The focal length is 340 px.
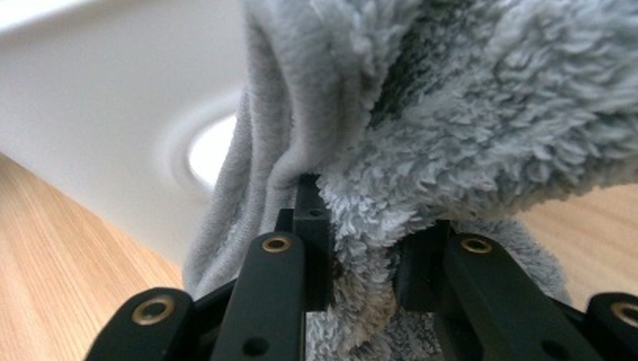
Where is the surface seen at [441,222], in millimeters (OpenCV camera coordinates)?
(27, 9, 76)

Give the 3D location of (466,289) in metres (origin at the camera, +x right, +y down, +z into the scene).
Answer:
(0.028, 0.021, 0.064)

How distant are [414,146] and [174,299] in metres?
0.054

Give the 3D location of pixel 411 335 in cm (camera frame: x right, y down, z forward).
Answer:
(2.5, 4.1, 9.1)

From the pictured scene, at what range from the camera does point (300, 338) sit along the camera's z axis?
0.167 feet

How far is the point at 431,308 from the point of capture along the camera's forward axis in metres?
0.080

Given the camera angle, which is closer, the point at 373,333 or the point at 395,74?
the point at 395,74

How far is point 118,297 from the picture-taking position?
18.9cm

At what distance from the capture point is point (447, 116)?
0.065m

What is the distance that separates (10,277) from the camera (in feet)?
0.698

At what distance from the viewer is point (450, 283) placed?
0.242 feet

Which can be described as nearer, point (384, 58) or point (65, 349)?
point (384, 58)

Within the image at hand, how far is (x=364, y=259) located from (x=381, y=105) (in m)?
0.035

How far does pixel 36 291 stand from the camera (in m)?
0.203

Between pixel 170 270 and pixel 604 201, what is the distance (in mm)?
228

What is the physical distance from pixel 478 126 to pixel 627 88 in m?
0.022

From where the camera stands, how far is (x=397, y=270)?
82 mm

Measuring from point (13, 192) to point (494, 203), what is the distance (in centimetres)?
33.3

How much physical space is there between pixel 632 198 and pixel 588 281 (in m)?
0.052

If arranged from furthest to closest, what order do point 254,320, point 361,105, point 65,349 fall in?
point 65,349 → point 361,105 → point 254,320

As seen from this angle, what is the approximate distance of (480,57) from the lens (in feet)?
0.198

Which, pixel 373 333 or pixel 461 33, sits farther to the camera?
pixel 373 333

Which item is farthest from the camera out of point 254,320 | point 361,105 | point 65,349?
point 65,349
